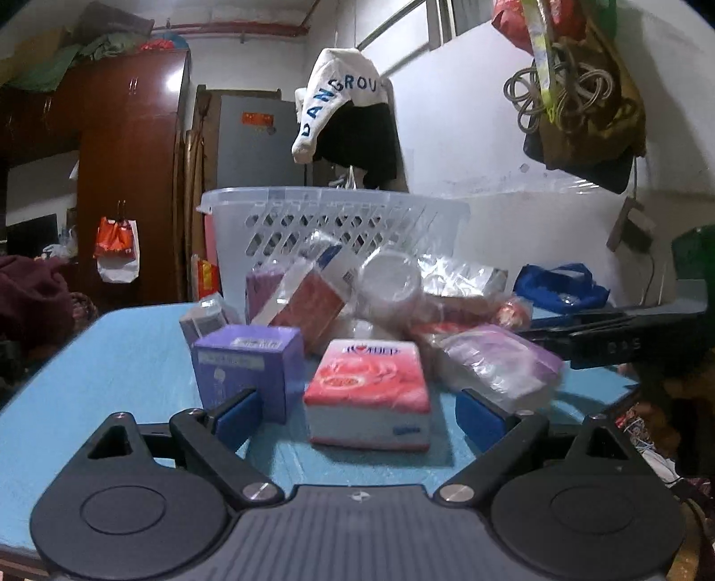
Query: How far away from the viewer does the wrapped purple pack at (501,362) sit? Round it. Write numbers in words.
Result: Fifteen centimetres
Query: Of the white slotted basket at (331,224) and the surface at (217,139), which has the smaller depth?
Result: The white slotted basket at (331,224)
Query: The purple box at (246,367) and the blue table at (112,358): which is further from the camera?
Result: The blue table
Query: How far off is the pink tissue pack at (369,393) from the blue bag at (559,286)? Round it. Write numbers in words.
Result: Seventy-eight centimetres
